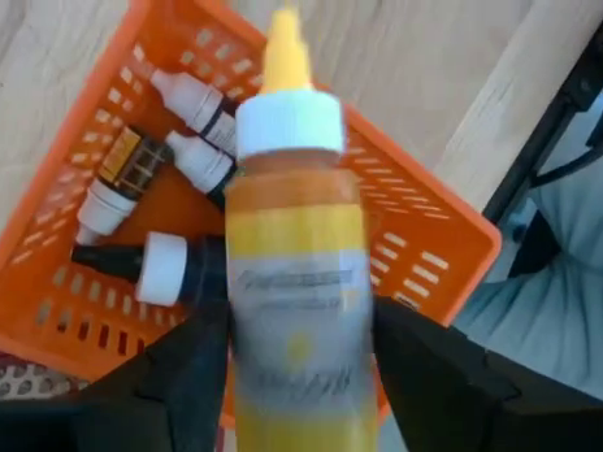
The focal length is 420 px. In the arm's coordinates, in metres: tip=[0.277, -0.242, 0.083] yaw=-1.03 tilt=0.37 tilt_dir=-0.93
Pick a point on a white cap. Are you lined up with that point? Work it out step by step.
White cap: pixel (156, 291)
Where the gripper would land: (298, 311)
Gap right in the image ≈ -0.031 m
Gap up in the image ≈ -0.012 m, ignoring height (the point only appears above the landing spot because of the viewpoint)
Image right, in the arm's axes = (cos(yaw), sin(yaw)) = (cos(-1.03), sin(-1.03)) = (0.515, -0.857)
Image up, in the arm's axes = (-sin(yaw), cos(yaw)) = (0.857, 0.515)
Move = gap right * image right + gap up * image up = -0.031 * (0.515, -0.857) + (-0.012) * (0.857, 0.515) = (-0.026, 0.020) m
Target = tip + move = (0.277, -0.242) + (-0.026, 0.020) = (0.251, -0.222) m
Distance to move = sqrt((-0.026)^2 + 0.020^2) = 0.033 m
Lined up (within 0.02 m)? 0.033 >= 0.02, so no
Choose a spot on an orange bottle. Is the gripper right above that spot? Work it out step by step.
Orange bottle: pixel (298, 253)
Where the gripper would land: (298, 311)
Gap right in the image ≈ -0.007 m
Gap up in the image ≈ 0.020 m
Image right, in the arm's axes = (cos(yaw), sin(yaw)) = (cos(-1.03), sin(-1.03)) = (0.515, -0.857)
Image up, in the arm's axes = (-sin(yaw), cos(yaw)) = (0.857, 0.515)
Move = gap right * image right + gap up * image up = -0.007 * (0.515, -0.857) + 0.020 * (0.857, 0.515) = (0.014, 0.016) m
Target = tip + move = (0.277, -0.242) + (0.014, 0.016) = (0.291, -0.226) m
Distance to move = sqrt(0.014^2 + 0.016^2) = 0.021 m
Lined up (within 0.02 m)? 0.021 >= 0.02, so no
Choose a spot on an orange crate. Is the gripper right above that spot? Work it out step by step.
Orange crate: pixel (57, 313)
Where the gripper would land: (298, 311)
Gap right in the image ≈ -0.063 m
Gap up in the image ≈ -0.012 m
Image right, in the arm's axes = (cos(yaw), sin(yaw)) = (cos(-1.03), sin(-1.03)) = (0.515, -0.857)
Image up, in the arm's axes = (-sin(yaw), cos(yaw)) = (0.857, 0.515)
Move = gap right * image right + gap up * image up = -0.063 * (0.515, -0.857) + (-0.012) * (0.857, 0.515) = (-0.043, 0.048) m
Target = tip + move = (0.277, -0.242) + (-0.043, 0.048) = (0.234, -0.194) m
Distance to move = sqrt((-0.043)^2 + 0.048^2) = 0.064 m
Lined up (within 0.02 m)? 0.064 >= 0.02, so no
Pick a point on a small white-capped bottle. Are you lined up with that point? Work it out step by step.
Small white-capped bottle: pixel (196, 101)
Where the gripper would land: (298, 311)
Gap right in the image ≈ -0.011 m
Gap up in the image ≈ 0.052 m
Image right, in the arm's axes = (cos(yaw), sin(yaw)) = (cos(-1.03), sin(-1.03)) = (0.515, -0.857)
Image up, in the arm's axes = (-sin(yaw), cos(yaw)) = (0.857, 0.515)
Move = gap right * image right + gap up * image up = -0.011 * (0.515, -0.857) + 0.052 * (0.857, 0.515) = (0.039, 0.036) m
Target = tip + move = (0.277, -0.242) + (0.039, 0.036) = (0.316, -0.206) m
Distance to move = sqrt(0.039^2 + 0.036^2) = 0.053 m
Lined up (within 0.02 m)? 0.053 >= 0.02, so no
